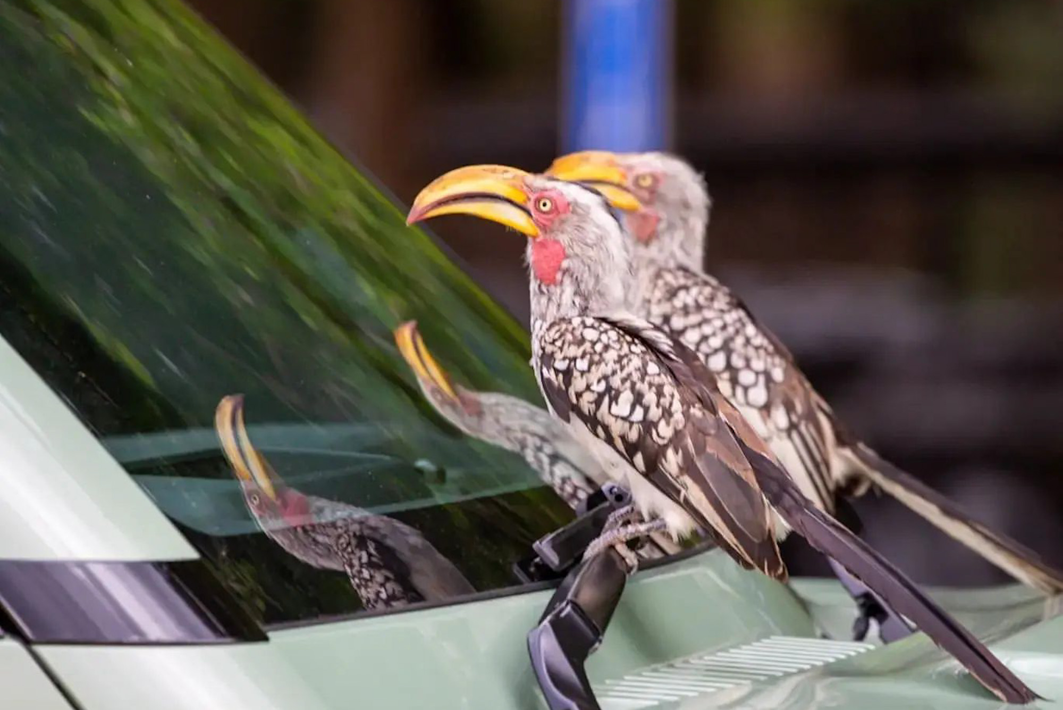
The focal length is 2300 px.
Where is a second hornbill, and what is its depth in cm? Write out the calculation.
Pixel: (666, 404)
Edge pixels: (445, 174), (1011, 702)
Apparent size = sqrt((1011 - 445)**2 + (702 - 174)**2) = 774 px
Physical size ~ 42.0 cm
Depth = focal length * physical size / apparent size = 2300 * 42.0 / 774 = 124.8 cm
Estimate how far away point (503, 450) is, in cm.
136.0
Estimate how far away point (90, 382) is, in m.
1.11
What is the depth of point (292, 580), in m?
1.13
